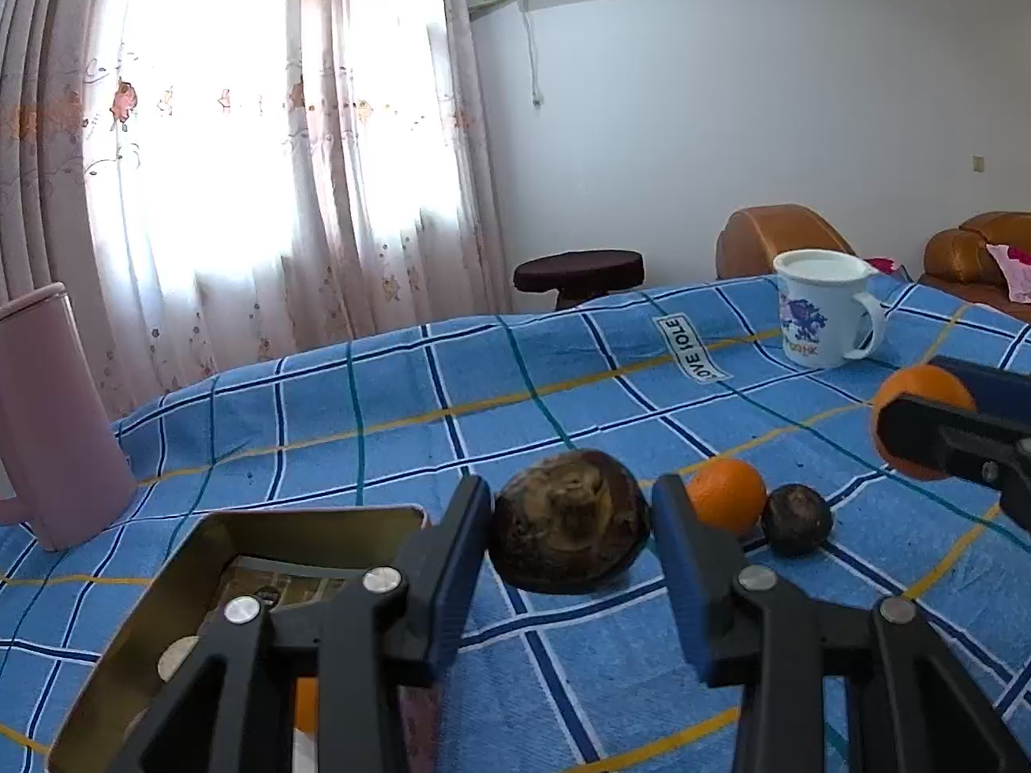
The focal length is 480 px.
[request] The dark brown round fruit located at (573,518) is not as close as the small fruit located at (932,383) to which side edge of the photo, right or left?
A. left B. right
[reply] B.
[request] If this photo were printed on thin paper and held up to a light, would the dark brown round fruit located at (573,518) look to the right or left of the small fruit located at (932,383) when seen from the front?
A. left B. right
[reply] A.
